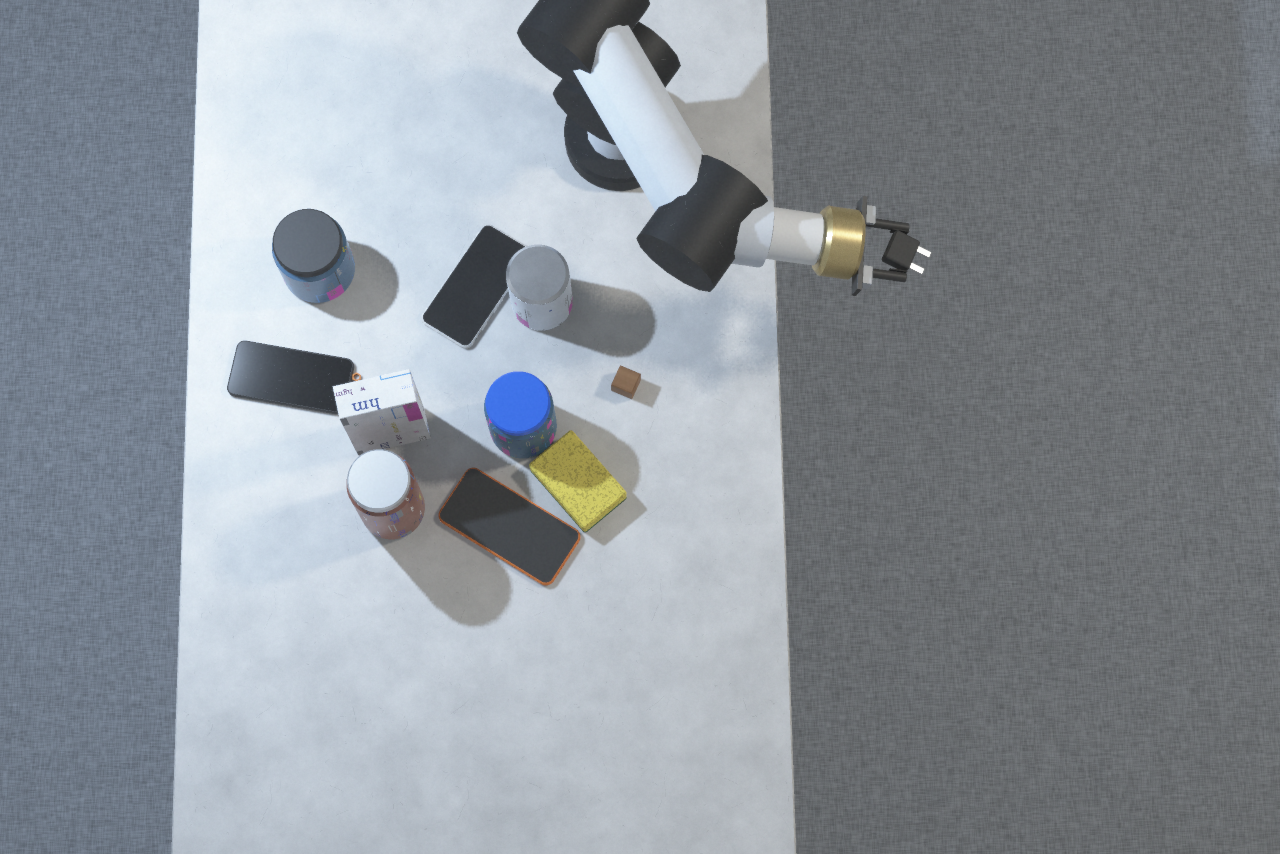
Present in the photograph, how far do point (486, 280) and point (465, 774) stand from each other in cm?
59.4

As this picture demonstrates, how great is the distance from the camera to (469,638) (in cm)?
276.7

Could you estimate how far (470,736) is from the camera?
2738mm

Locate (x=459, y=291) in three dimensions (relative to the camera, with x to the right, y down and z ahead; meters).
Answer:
(-0.218, -0.164, 2.868)

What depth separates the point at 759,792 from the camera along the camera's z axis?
8.916 feet

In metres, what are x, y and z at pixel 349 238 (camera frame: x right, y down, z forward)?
(-0.354, -0.230, 2.895)

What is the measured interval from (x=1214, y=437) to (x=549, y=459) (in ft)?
3.96

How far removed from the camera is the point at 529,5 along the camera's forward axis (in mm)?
2972

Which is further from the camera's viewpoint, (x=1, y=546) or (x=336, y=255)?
(x=1, y=546)

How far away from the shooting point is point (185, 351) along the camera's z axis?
3.58 meters

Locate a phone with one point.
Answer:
(473, 288)

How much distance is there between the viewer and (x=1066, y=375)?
11.661 feet

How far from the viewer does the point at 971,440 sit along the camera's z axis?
11.582 ft

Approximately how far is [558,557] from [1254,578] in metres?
1.21

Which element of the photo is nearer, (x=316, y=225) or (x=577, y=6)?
(x=577, y=6)

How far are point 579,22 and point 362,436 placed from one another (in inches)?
21.49

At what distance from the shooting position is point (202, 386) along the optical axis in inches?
112.17
